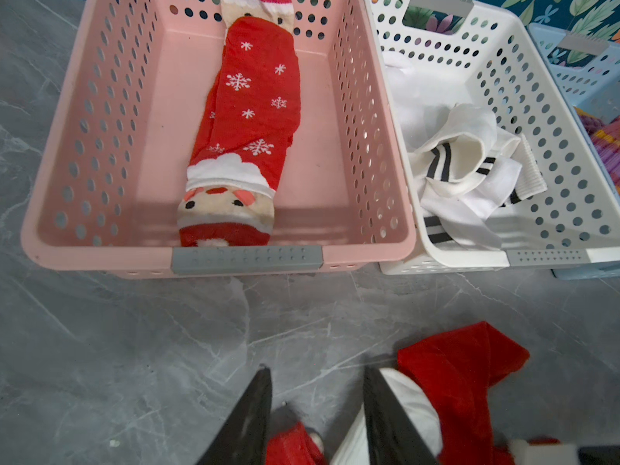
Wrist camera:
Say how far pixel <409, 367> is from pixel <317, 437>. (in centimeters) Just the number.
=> 8.6
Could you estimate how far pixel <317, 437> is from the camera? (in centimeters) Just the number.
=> 18.6
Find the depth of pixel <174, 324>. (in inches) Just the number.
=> 7.8
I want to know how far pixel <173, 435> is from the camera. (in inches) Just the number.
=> 6.9
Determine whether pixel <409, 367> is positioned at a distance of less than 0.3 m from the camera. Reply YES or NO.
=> YES.
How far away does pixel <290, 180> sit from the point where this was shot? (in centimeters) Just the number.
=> 25.9
